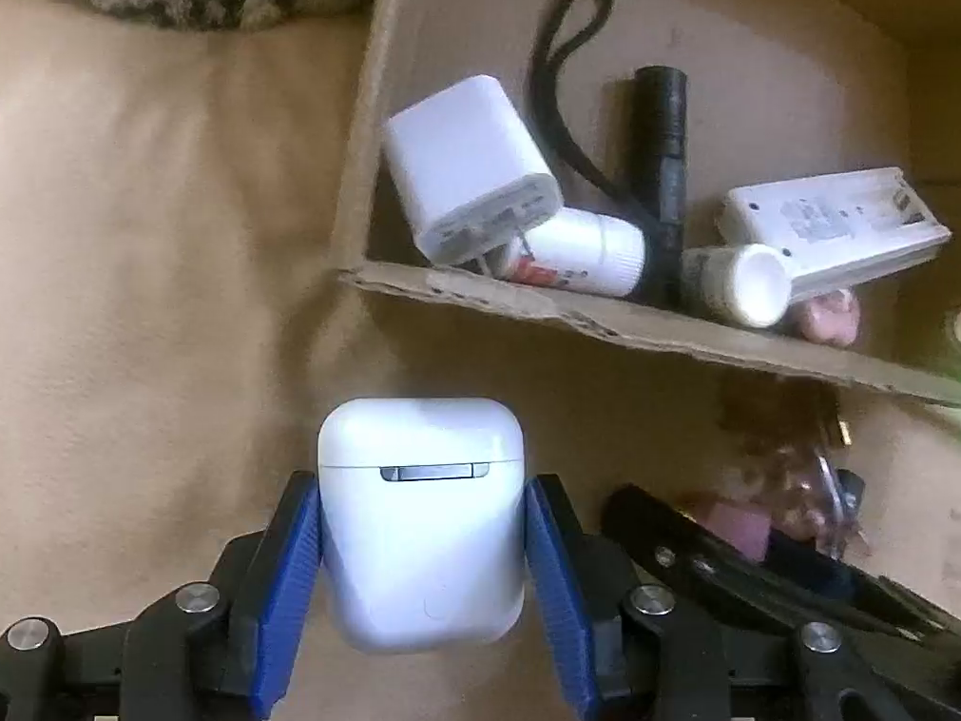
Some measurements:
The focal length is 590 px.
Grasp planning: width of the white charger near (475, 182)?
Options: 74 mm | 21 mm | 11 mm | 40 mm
40 mm
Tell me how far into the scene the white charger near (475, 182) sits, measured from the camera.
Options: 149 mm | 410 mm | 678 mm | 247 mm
149 mm
